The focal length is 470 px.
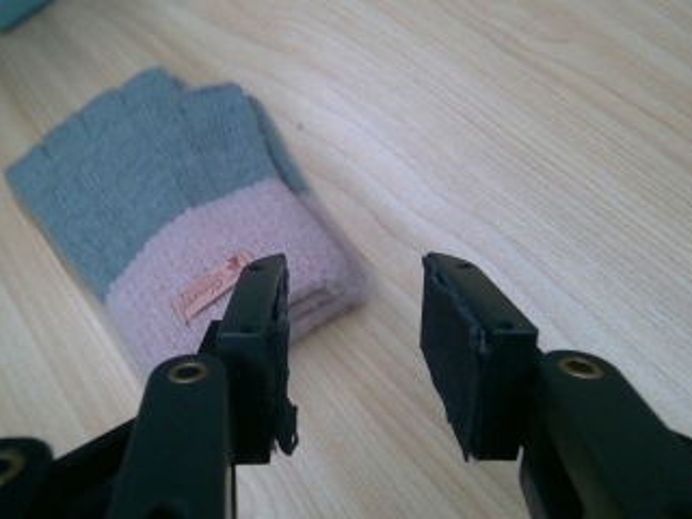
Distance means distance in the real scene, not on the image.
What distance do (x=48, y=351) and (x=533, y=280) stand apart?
7.92 inches

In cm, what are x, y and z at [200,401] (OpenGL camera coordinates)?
(-2.0, -1.9, -6.2)

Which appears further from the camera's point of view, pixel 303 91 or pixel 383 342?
pixel 303 91

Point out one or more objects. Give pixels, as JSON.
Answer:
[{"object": "cuff", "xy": [228, 277]}]

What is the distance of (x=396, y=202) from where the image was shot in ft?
0.668

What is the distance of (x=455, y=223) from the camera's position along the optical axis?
19.9cm

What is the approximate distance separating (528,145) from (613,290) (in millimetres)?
70

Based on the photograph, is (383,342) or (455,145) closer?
(383,342)

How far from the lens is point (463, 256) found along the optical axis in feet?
0.636

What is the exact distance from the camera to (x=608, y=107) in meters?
0.214

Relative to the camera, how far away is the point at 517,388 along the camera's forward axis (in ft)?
0.251

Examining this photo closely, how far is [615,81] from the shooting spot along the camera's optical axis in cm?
21.8

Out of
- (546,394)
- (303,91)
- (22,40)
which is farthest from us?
(22,40)

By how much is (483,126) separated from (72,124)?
0.189m

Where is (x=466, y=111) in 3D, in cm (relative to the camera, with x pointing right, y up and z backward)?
(5.4, 6.7, -21.7)

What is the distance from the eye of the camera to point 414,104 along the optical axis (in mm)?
220

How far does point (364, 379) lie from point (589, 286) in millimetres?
94

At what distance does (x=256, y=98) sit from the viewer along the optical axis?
222 mm
